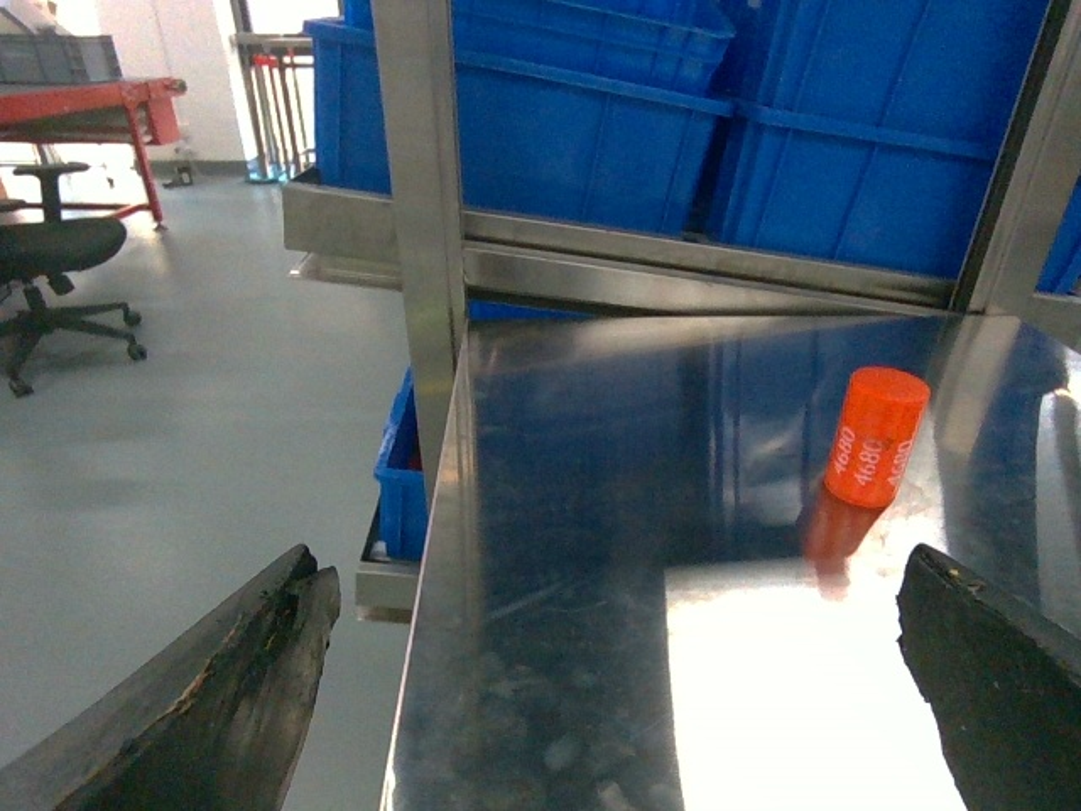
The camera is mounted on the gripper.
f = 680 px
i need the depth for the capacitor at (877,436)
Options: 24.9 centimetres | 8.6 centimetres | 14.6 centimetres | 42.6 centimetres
42.6 centimetres
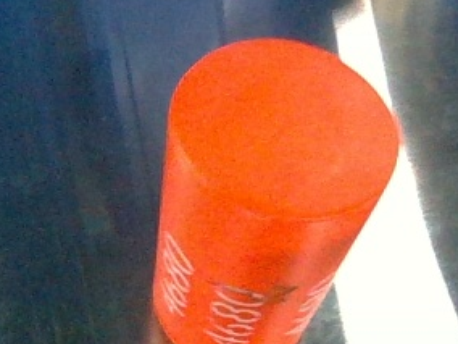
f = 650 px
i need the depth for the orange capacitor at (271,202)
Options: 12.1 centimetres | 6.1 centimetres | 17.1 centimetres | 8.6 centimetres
12.1 centimetres
